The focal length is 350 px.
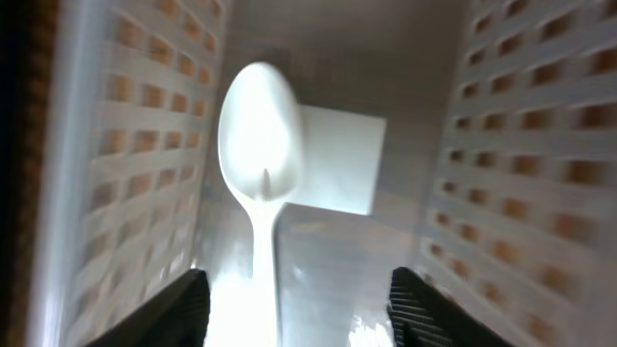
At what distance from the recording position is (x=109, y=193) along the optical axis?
0.290 ft

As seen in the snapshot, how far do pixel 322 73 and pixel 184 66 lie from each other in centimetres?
6.3

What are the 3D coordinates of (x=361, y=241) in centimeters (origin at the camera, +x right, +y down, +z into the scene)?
(2.5, 3.2, 16.6)

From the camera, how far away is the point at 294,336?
170mm

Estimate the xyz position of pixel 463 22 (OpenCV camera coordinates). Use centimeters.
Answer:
(6.9, -6.7, 15.6)

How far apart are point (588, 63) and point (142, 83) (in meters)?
0.12

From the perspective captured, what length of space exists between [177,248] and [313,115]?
0.273 ft

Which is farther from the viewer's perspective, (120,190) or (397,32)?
(397,32)

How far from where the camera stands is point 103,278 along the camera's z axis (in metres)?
0.09

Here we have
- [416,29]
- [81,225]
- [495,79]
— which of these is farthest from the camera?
[416,29]

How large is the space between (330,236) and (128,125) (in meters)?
0.10

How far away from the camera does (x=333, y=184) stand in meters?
0.16

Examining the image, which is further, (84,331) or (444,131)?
(444,131)

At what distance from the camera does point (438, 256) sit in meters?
0.15

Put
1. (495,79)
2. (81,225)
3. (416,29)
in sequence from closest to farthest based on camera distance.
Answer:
1. (81,225)
2. (495,79)
3. (416,29)

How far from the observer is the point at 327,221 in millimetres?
165

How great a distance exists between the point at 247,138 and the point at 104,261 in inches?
2.87

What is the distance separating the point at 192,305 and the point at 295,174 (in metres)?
0.08

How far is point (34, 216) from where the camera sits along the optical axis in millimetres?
161

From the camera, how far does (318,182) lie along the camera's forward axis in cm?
16.2

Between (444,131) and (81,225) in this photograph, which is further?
(444,131)

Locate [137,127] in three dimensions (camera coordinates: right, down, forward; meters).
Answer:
(-0.049, -0.013, 0.096)

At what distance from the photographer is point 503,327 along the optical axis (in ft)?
0.34
